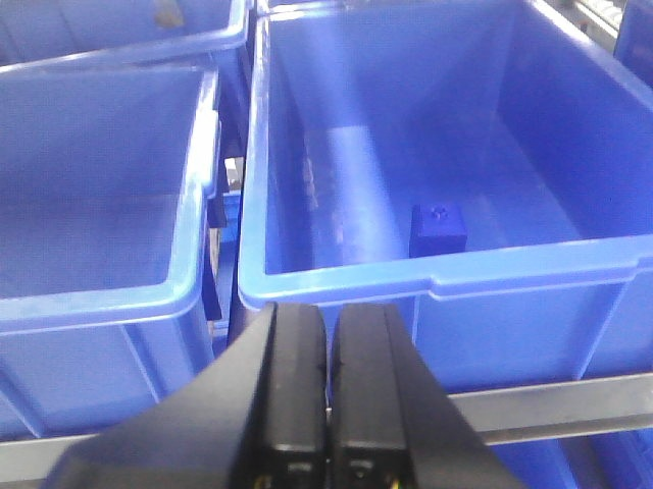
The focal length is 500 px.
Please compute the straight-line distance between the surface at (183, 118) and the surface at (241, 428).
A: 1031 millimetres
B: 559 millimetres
B
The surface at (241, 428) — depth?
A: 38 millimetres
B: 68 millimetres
B
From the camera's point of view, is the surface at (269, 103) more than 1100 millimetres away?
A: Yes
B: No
B
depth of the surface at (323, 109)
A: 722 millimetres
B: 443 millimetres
A
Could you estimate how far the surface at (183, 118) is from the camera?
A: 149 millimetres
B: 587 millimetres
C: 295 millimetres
B
